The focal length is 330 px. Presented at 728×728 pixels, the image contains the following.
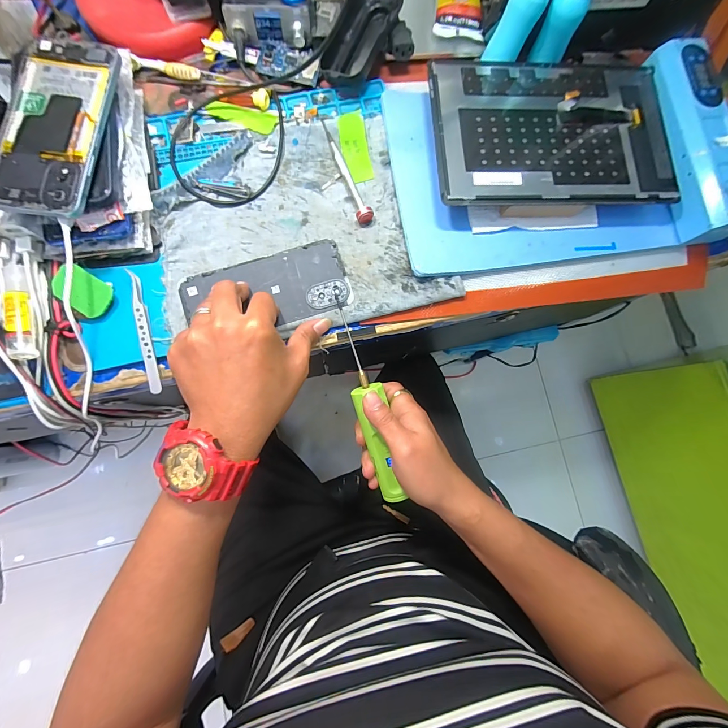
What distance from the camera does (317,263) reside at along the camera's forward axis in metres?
0.33

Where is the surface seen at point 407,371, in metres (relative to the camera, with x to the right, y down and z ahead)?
(0.088, 0.015, 0.666)

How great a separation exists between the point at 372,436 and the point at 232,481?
0.14m

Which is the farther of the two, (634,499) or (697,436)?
(634,499)

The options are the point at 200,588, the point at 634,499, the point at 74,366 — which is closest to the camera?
the point at 200,588

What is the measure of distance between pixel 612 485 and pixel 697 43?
3.908 ft

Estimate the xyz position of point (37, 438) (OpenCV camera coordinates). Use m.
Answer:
(-0.852, 0.194, 0.861)

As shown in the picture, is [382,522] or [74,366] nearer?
[74,366]

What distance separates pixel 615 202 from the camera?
337mm

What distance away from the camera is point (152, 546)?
240 millimetres

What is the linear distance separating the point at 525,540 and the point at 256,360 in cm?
28.5

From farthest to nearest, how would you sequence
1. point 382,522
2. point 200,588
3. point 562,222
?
1. point 382,522
2. point 562,222
3. point 200,588

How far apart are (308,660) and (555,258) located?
0.45m

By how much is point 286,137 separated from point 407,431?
32.8 centimetres

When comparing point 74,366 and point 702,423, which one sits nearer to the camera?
point 74,366

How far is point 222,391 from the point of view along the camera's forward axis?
9.61 inches

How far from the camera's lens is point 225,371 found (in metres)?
0.24

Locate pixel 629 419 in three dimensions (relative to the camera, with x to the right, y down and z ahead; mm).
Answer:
(803, 168, 998)

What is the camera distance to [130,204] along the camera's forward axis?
30.2 centimetres

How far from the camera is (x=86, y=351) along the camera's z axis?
11.86 inches

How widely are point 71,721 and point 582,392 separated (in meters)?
1.36

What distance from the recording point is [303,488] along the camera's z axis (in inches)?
21.47

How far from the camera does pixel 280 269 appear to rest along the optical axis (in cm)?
33.1
